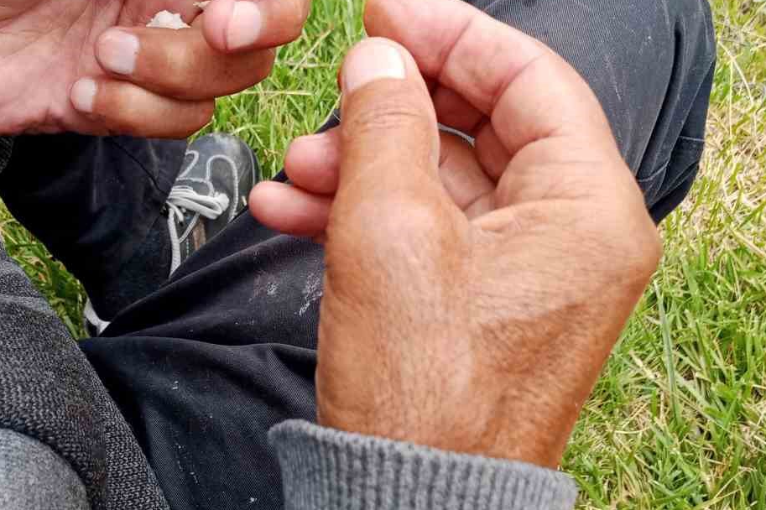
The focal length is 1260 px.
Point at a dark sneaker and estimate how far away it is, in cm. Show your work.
Position in the image: (203, 200)
Endpoints: (96, 335), (243, 142)
Apparent size = √((243 - 96)² + (335 - 142)²) = 243 px
Actual size ≈ 15.3 cm
Depth = focal length · actual size / apparent size = 1260 · 15.3 / 243 = 79.3 cm
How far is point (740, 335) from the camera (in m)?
0.685
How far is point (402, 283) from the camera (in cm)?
39.6
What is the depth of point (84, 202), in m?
0.690
